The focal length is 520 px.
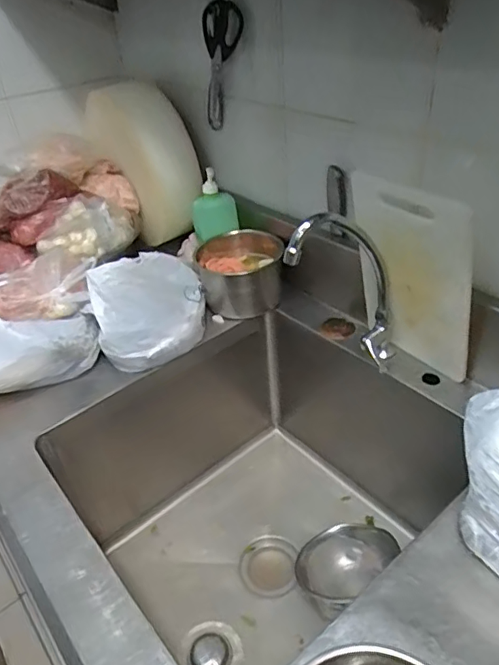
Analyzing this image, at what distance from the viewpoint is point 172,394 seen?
983 mm

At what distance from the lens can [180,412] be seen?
1.020m

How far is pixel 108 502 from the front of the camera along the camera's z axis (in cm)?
100.4

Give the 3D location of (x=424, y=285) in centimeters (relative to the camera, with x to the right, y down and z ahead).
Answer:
(25.9, -7.0, 77.2)

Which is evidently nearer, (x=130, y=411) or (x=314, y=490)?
(x=130, y=411)

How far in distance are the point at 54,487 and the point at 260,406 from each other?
1.800ft

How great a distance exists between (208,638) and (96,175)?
96.4cm

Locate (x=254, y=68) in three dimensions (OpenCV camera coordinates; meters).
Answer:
(0.009, -0.484, 0.957)

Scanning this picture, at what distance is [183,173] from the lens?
144.1cm

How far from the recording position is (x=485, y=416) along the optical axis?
601 mm

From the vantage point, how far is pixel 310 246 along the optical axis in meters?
1.074

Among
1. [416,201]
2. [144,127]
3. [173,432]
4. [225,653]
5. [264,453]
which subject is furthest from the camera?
[144,127]

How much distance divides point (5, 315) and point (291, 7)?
0.692 m

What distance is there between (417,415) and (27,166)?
3.077 ft

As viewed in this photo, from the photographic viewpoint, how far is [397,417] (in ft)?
3.514

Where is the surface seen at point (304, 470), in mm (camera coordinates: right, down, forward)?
(116, 293, 1110)

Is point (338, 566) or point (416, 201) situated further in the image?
point (338, 566)

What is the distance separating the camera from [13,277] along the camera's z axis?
0.904 metres

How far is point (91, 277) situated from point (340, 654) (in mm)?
655

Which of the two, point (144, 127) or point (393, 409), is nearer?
point (393, 409)

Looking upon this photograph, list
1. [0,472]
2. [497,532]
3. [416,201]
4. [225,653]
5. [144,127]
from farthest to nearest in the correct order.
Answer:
[144,127]
[225,653]
[0,472]
[416,201]
[497,532]

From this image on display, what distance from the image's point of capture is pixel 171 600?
0.961 meters

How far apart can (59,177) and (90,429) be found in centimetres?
51.7
